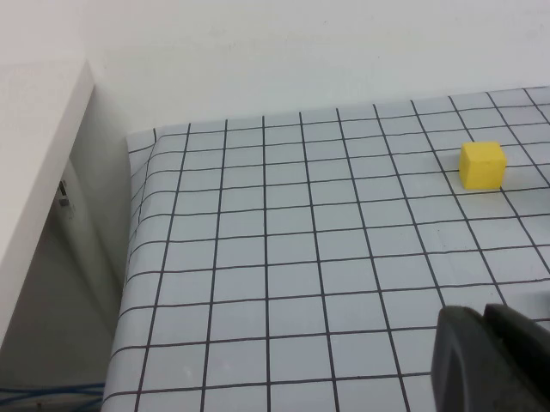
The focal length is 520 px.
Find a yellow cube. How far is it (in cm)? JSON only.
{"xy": [482, 163], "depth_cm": 56.8}
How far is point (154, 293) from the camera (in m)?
0.50
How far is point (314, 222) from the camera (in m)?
0.57
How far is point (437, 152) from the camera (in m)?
0.65
